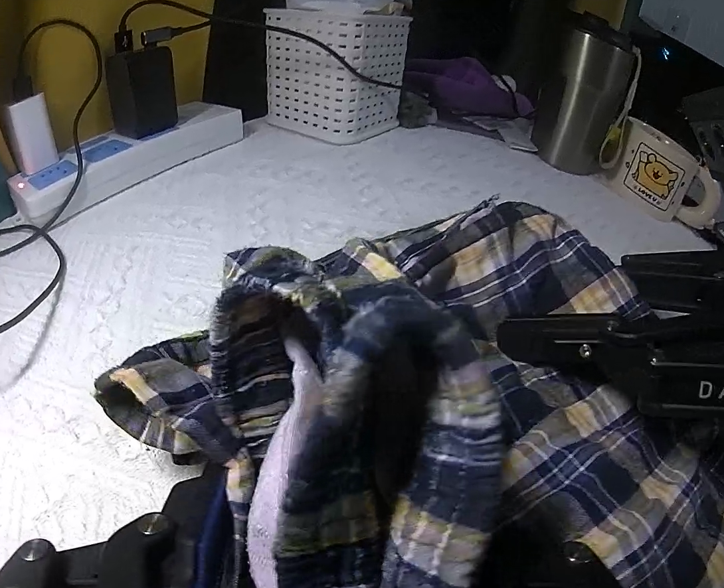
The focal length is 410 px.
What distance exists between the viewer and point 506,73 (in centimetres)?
64.8

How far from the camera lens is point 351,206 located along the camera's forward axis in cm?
25.3

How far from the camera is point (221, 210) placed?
23.3 centimetres

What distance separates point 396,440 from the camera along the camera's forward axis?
6.5cm

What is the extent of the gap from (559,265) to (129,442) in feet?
0.62

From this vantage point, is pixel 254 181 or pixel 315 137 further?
pixel 315 137

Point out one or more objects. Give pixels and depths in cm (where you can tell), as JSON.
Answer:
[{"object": "bear mug", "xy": [656, 172]}, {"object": "white lattice basket", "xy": [334, 75], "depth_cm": 28.7}, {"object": "white power strip", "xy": [151, 148], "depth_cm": 25.1}, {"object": "steel tumbler", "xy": [583, 99], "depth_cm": 32.0}]

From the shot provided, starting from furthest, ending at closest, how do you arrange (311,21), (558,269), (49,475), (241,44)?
1. (241,44)
2. (311,21)
3. (558,269)
4. (49,475)

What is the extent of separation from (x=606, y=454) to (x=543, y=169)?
1.076ft

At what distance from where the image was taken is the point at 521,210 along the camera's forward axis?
0.18 meters

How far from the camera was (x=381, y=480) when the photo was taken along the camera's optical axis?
0.213 feet

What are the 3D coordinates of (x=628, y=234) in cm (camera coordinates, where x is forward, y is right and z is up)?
(30.4, 23.7, 5.9)

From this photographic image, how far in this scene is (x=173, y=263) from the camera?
0.629 feet

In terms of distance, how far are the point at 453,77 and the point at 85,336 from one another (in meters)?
0.42

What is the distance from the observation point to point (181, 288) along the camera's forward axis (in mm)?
179

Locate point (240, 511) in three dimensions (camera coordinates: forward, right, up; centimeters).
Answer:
(7.8, -2.6, -4.8)

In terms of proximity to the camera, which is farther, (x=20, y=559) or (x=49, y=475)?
(x=49, y=475)

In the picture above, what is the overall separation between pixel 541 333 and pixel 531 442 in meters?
0.05
